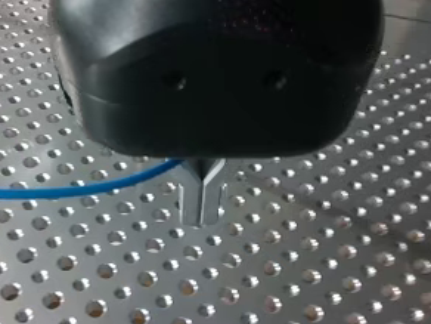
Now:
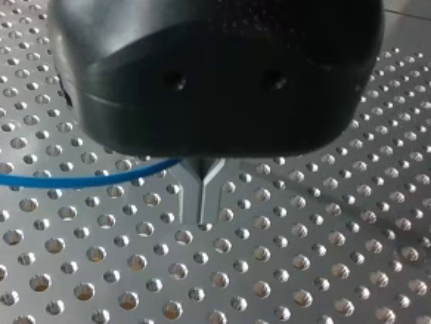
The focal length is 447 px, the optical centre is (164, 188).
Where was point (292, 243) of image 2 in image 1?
[302, 257]
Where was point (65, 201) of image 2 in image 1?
[76, 219]
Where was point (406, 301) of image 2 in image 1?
[418, 314]
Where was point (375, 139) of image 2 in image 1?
[386, 149]
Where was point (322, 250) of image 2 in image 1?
[332, 264]
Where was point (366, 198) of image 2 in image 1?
[377, 210]
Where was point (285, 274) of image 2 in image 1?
[295, 289]
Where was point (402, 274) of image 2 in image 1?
[414, 287]
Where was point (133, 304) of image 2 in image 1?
[143, 320]
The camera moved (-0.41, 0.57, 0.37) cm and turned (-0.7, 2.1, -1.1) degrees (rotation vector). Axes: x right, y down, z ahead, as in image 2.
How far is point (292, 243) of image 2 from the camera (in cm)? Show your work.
Same point in image 1: (302, 257)
Lens distortion: small
Corrected for the turn = (302, 257) rotated by (0.7, -2.1, 1.1) degrees = (283, 253)
Parallax in y = 253 - 243 = 10 px
Pixels from centre = 253 - 188 = 65 px
Depth = (focal length · move down - pixels from centre · move ahead) / parallax = (447 · 0.57 - 65 · 0.37) / 10 = (254.79 - 24.05) / 10 = 230.74 / 10 = 23.1 cm
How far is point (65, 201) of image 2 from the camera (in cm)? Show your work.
Same point in image 1: (76, 219)
Lens distortion: small
Corrected for the turn = (76, 219) rotated by (0.7, -2.1, 1.1) degrees = (58, 212)
Parallax in y = 212 - 201 = 11 px
Pixels from centre = 212 - 188 = 24 px
Depth = (focal length · move down - pixels from centre · move ahead) / parallax = (447 · 0.57 - 24 · 0.37) / 11 = (254.79 - 8.88) / 11 = 245.91 / 11 = 22.4 cm
